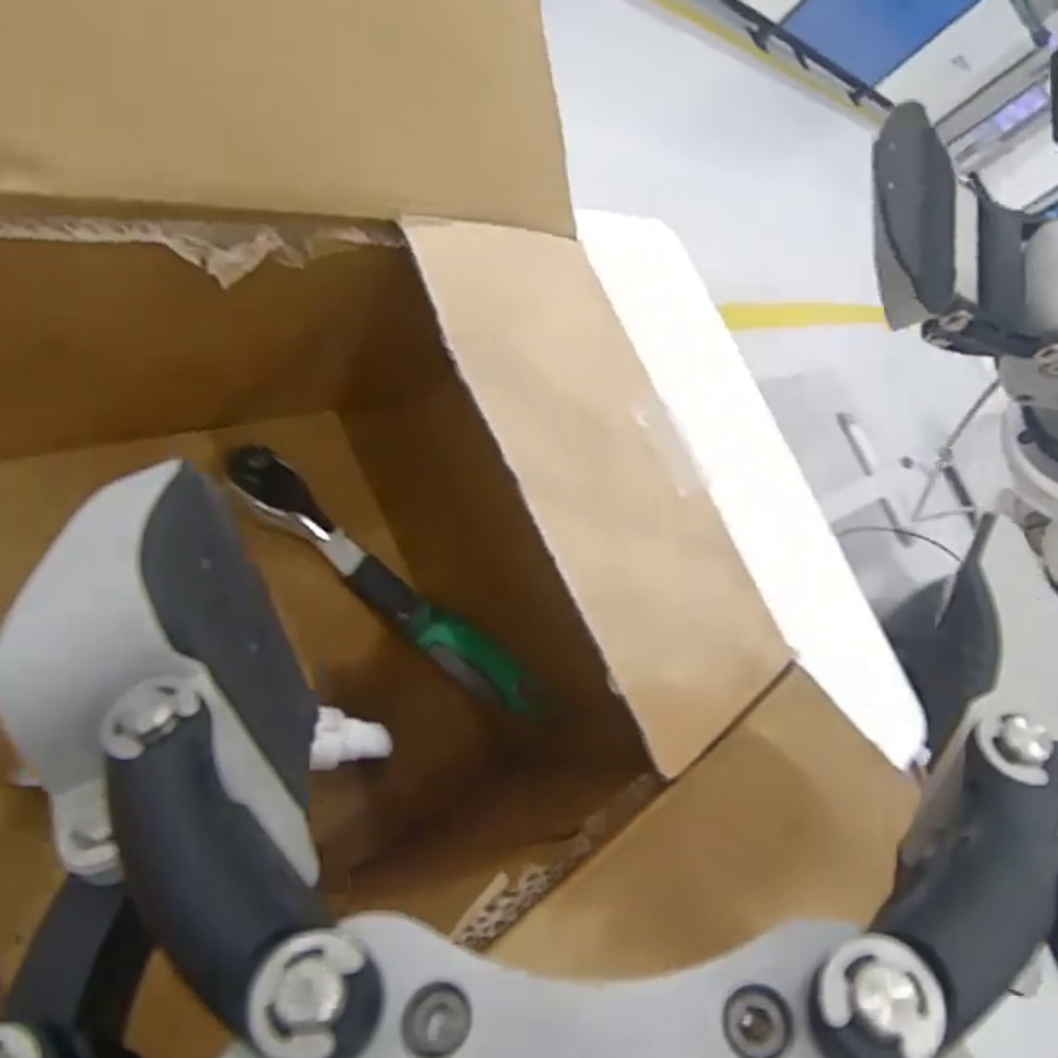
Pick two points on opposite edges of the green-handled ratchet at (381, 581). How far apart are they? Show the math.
Physical size ≈ 19.7 cm
Endpoints: (228, 452), (534, 711)
Size in the image = √((534 - 228)² + (711 - 452)²) = 401 px
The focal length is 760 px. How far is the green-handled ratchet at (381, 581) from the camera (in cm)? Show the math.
Distance = focal length · physical size / size in the image = 760 · 19.7 / 401 = 37.3 cm
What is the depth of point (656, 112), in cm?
264.2
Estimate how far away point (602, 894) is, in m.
0.228
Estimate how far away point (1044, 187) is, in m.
5.532
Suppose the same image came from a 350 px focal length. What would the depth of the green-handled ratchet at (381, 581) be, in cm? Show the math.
Distance = focal length · physical size / size in the image = 350 · 19.7 / 401 = 17.2 cm
